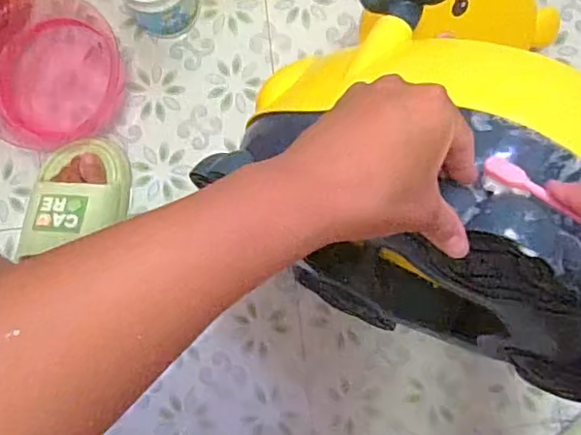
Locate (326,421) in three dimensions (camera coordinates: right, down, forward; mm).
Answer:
(42, 244, 713)

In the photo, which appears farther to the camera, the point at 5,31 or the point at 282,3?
the point at 282,3

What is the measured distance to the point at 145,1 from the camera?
0.578m

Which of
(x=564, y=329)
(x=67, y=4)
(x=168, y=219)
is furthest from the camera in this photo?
(x=67, y=4)

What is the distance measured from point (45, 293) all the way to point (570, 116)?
1.209ft

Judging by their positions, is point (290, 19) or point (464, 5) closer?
point (464, 5)

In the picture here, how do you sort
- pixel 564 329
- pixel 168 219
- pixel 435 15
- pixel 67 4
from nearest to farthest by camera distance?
pixel 168 219 → pixel 564 329 → pixel 435 15 → pixel 67 4

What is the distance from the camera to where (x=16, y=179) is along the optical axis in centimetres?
69.5

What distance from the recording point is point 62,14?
69.1 centimetres

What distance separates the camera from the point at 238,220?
24.1 cm

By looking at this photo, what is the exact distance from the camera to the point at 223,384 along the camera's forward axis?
2.325 feet

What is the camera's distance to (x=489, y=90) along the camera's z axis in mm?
436

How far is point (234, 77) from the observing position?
0.702 metres

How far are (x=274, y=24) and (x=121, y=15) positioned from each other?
0.198 meters

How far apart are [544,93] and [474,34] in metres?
0.225

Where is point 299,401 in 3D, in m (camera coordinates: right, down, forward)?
(0.010, 0.219, 0.710)

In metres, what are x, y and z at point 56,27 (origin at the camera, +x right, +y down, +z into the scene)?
(-0.294, -0.239, 0.682)

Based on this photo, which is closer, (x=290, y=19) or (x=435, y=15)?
(x=435, y=15)

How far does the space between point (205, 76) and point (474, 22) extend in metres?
0.324

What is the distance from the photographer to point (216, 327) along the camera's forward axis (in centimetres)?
70.7

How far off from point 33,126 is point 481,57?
52.4cm

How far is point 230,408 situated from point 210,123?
349 millimetres

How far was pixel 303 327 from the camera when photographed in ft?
2.326
